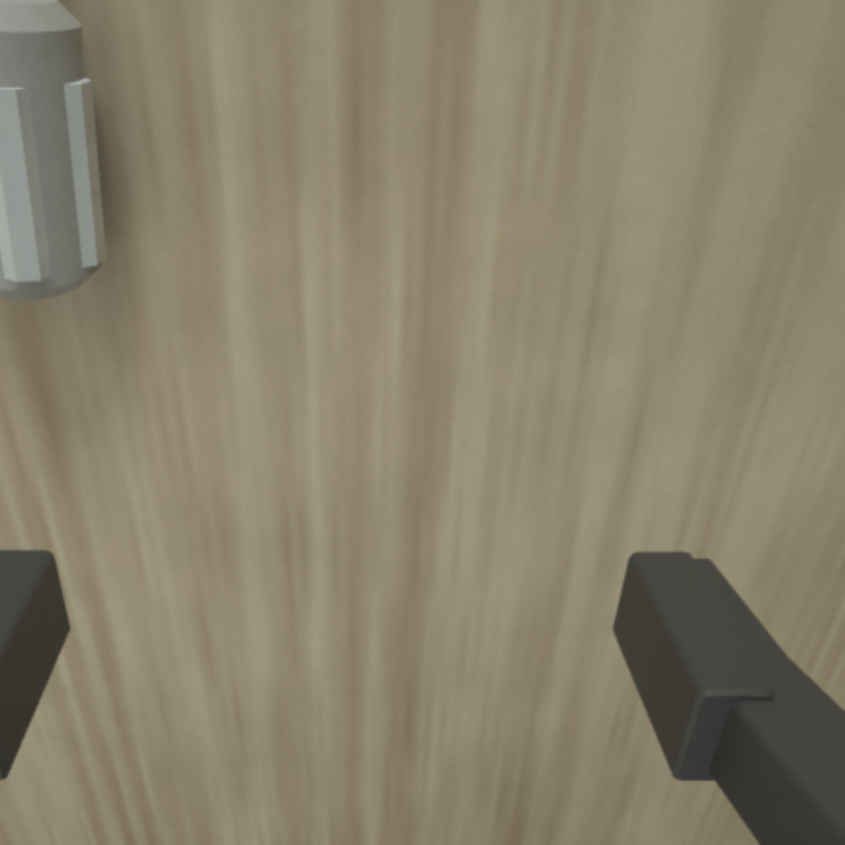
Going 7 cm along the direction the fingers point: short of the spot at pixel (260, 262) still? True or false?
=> false
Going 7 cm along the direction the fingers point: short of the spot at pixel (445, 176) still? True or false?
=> false
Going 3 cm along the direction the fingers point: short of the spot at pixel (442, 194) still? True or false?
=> true
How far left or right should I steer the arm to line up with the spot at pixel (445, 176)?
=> Something like 1.8 cm to the right.
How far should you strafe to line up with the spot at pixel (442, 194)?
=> About 1.8 cm to the right, I think.
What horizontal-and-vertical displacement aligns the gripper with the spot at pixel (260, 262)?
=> 1.5 cm to the left and 3.1 cm up, then it's aligned.
